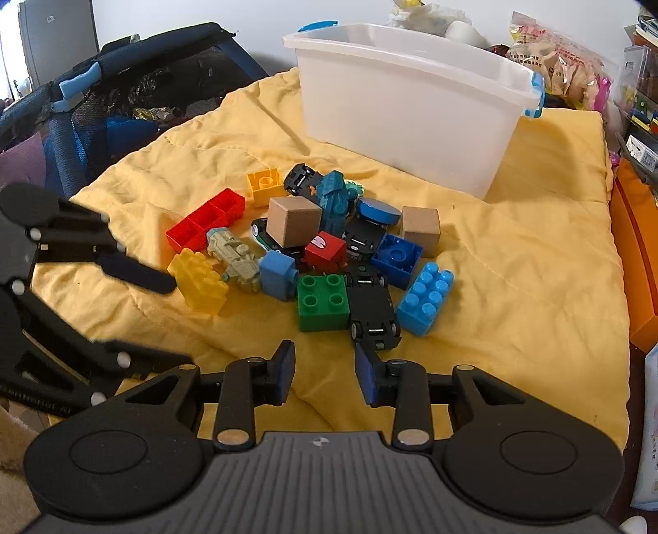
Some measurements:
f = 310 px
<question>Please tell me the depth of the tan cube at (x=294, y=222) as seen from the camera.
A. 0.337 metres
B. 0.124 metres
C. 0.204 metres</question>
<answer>C</answer>
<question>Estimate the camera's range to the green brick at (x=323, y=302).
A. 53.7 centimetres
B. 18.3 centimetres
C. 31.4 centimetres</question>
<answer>B</answer>
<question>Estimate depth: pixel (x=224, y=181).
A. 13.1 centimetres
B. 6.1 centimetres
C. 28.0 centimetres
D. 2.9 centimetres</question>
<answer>C</answer>
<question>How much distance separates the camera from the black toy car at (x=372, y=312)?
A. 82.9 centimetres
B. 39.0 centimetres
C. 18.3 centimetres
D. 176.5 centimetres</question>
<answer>C</answer>
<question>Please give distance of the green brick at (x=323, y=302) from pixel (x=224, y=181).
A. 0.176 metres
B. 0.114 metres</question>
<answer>A</answer>
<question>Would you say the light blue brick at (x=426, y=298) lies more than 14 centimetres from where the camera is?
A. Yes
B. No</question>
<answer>A</answer>
